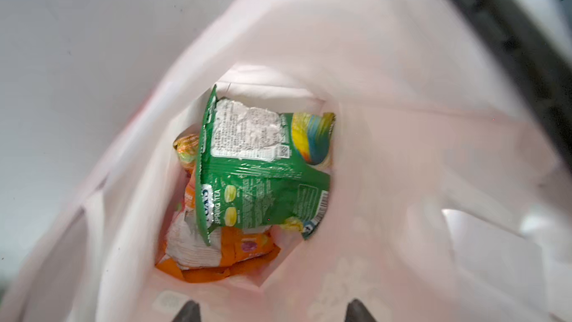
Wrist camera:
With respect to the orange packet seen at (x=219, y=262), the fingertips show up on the right side of the frame.
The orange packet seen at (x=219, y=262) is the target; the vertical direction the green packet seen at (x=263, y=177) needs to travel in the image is down.
